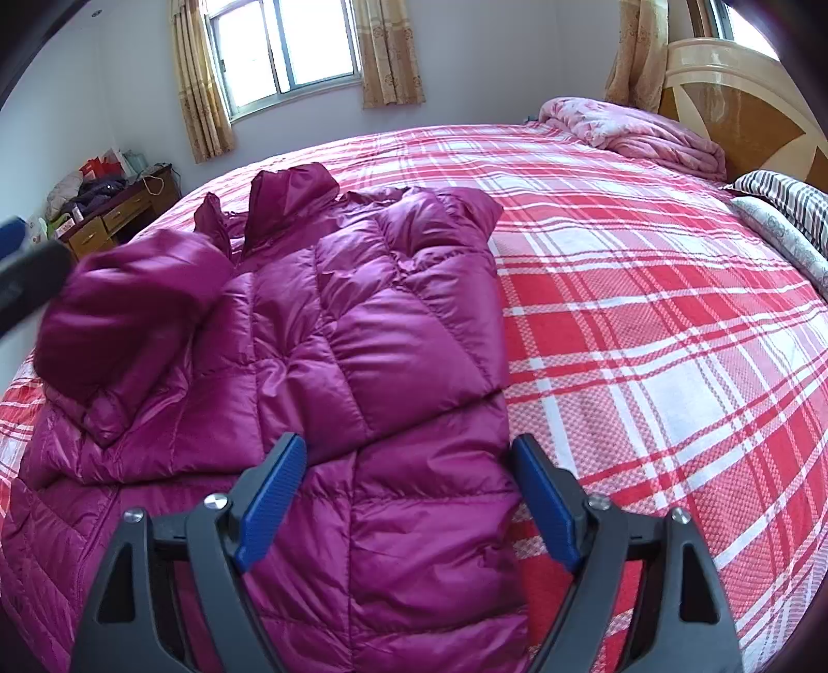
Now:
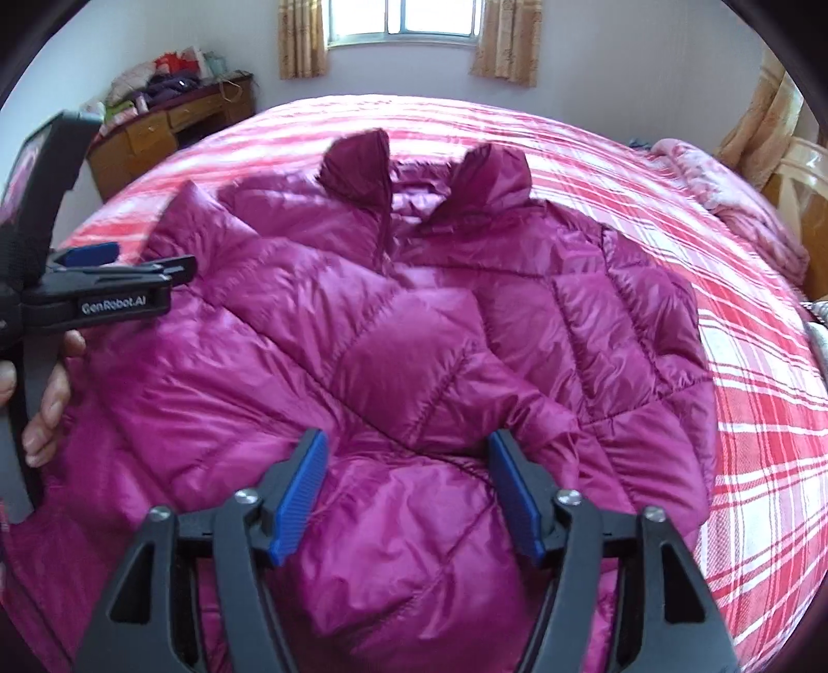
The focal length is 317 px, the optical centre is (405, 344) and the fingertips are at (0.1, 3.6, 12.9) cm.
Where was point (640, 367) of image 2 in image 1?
[372, 268]
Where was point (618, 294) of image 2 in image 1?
[374, 227]
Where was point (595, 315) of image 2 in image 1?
[339, 248]
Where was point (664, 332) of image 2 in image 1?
[412, 235]
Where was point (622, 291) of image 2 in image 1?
[381, 224]
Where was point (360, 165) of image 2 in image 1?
[204, 224]
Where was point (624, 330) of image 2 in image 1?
[370, 249]
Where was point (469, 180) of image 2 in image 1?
[255, 203]
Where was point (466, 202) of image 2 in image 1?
[264, 219]
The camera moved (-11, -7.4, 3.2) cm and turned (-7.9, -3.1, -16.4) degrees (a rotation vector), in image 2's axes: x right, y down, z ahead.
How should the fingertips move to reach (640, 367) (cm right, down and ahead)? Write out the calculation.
In image 1: (372, 268)
Lens distortion: too large to triangulate
Depth ≈ 12.7 cm
Right of the camera ≈ 11.9 cm
Down from the camera ≈ 1.2 cm
From the fingertips = (right, down, depth) - fingertips = (11.9, 1.2, 12.7) - (0.1, 3.6, 12.9) = (11.8, -2.4, -0.2) cm
Between the fingers? no
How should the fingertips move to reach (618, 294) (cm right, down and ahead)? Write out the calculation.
In image 1: (374, 227)
Lens distortion: too large to triangulate
Depth ≈ 15.4 cm
Right of the camera ≈ 12.6 cm
Down from the camera ≈ -3.0 cm
From the fingertips = (right, down, depth) - fingertips = (12.6, -3.0, 15.4) - (0.1, 3.6, 12.9) = (12.5, -6.6, 2.5) cm
Between the fingers? no
